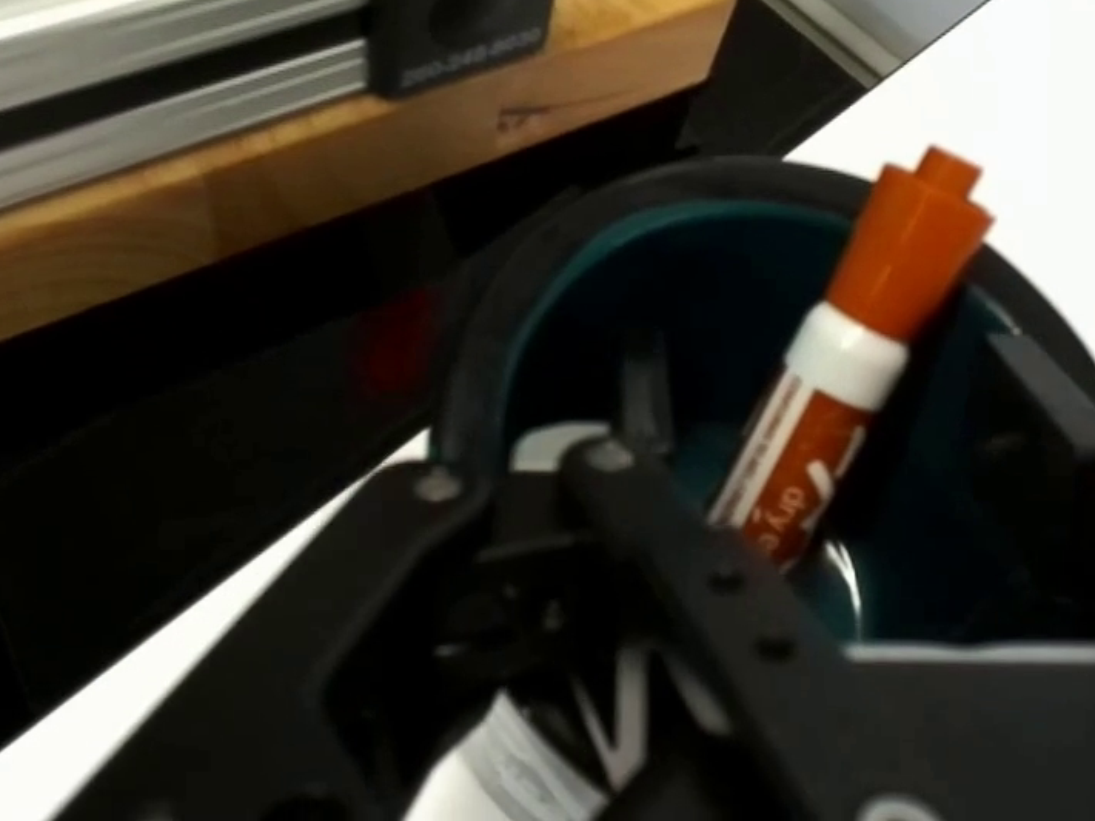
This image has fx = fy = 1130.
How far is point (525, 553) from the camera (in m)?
0.116
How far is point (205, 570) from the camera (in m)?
0.238
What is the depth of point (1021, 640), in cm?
16.7
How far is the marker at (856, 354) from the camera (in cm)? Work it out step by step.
True span ≈ 1.6 cm
Edges: (802, 326), (900, 377)
Span in pixels = sqrt((900 - 802)^2 + (377 - 326)^2) = 110 px
Depth = focal length * true span / span in pixels = 1130 * 1.6 / 110 = 16.4 cm
